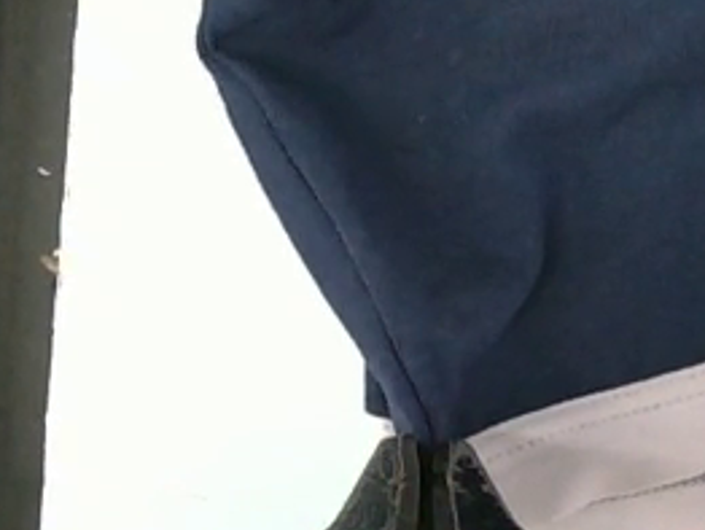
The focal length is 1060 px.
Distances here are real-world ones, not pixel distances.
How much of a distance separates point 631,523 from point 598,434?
0.019 meters

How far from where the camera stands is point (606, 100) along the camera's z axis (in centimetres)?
16.3

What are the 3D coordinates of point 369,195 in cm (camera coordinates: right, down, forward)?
(0.3, -1.0, 16.0)

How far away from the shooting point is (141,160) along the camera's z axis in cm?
20.2

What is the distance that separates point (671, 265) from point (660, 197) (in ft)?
0.035

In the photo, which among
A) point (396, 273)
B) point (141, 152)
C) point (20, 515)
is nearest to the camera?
point (396, 273)

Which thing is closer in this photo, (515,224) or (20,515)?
(515,224)

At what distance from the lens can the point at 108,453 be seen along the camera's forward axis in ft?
0.685

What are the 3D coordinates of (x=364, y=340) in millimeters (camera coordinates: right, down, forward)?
(2, 12, 160)

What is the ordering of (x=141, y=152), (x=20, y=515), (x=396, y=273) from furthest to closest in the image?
(x=20, y=515) → (x=141, y=152) → (x=396, y=273)

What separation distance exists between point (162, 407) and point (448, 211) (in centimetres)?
7.5

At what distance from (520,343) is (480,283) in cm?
1.2

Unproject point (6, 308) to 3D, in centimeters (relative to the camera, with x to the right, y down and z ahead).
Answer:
(-7.4, 1.0, 23.1)

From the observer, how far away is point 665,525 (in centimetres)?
17.2

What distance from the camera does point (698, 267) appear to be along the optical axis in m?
0.162

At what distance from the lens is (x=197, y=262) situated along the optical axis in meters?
0.201

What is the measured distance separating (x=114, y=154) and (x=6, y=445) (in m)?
0.074

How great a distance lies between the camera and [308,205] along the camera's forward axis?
159 mm

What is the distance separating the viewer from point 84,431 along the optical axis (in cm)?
21.0

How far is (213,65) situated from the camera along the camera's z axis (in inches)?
6.41

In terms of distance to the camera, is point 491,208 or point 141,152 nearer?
point 491,208

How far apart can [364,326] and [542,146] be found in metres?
0.040
